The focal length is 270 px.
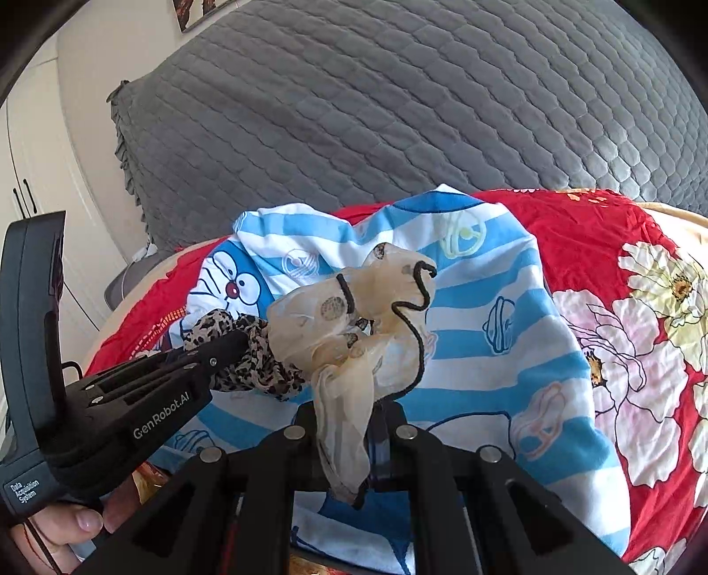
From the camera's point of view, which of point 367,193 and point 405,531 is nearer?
point 405,531

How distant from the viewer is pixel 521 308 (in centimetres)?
13.6

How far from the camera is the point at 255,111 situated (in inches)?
15.40

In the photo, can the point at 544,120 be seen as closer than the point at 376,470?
No

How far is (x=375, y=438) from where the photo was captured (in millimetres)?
73

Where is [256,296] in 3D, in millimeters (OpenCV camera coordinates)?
(-101, -13, 276)

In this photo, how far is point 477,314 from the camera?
18.2cm

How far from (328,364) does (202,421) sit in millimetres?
163

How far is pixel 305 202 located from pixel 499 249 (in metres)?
0.40

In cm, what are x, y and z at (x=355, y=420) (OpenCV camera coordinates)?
(0.1, 3.3, 7.6)

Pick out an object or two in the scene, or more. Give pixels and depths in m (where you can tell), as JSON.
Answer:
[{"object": "white cupboard", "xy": [40, 177]}, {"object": "thin black elastic cord", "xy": [413, 306]}, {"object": "sheer beige scarf", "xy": [354, 327], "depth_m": 0.093}, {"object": "scrunchie", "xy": [256, 367], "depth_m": 0.153}]

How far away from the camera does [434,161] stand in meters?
0.39

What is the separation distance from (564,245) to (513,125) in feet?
0.89

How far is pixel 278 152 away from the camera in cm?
43.8

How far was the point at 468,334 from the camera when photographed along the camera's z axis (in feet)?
0.57

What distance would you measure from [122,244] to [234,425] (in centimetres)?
158.0

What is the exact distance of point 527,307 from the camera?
0.426 feet

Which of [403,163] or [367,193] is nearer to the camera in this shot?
[403,163]
